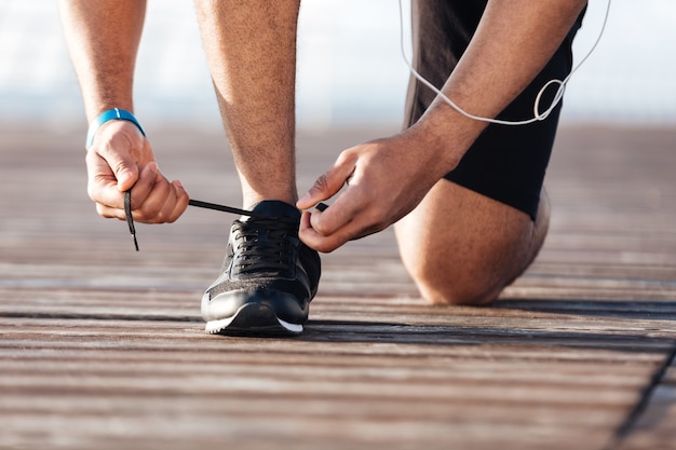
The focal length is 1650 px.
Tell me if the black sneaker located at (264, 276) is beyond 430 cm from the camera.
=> No.
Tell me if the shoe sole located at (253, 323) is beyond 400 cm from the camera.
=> No.
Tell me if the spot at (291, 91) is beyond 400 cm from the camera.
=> No.
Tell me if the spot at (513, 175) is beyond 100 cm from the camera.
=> Yes.
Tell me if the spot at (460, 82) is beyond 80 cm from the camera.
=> Yes.
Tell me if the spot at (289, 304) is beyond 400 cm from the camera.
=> No.
